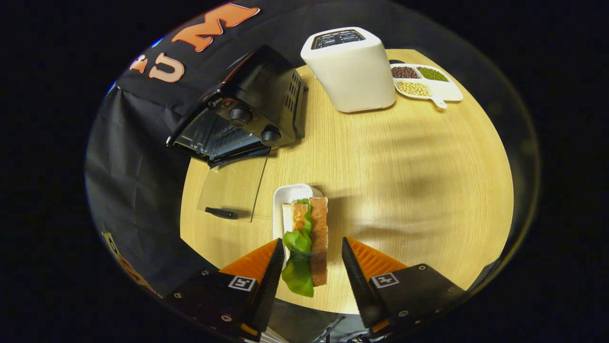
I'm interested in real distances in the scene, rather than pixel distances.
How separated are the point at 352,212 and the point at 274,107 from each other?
0.232m

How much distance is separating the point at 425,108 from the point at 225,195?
0.522 meters

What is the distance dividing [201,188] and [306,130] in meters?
0.433

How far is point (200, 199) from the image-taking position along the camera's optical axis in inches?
17.49

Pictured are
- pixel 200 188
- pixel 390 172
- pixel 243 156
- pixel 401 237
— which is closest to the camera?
pixel 401 237

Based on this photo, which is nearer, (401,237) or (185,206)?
(401,237)

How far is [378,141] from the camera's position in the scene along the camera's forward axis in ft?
0.793

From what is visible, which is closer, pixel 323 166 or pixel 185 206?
pixel 323 166

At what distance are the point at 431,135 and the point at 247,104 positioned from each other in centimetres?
30.0

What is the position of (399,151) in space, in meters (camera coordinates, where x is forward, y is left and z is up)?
(0.219, -0.147, 0.048)

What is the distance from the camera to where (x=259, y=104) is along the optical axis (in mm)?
200

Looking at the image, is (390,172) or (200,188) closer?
(390,172)

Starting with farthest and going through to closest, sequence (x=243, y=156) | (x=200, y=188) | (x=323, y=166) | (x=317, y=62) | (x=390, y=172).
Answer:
1. (x=200, y=188)
2. (x=243, y=156)
3. (x=323, y=166)
4. (x=390, y=172)
5. (x=317, y=62)

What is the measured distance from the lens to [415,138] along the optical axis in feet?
0.694

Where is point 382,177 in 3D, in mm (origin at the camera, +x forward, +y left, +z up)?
(221, -112, 1)

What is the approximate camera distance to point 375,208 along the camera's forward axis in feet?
0.697

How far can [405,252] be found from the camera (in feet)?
0.552

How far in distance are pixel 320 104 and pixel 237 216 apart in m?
0.345

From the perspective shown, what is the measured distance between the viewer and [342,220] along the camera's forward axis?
0.228 m

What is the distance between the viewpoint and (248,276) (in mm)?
75

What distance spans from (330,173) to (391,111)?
18.5 cm

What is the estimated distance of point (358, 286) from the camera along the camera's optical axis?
71 mm

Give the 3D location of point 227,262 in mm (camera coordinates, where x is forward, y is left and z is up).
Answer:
(306, 211, -252)
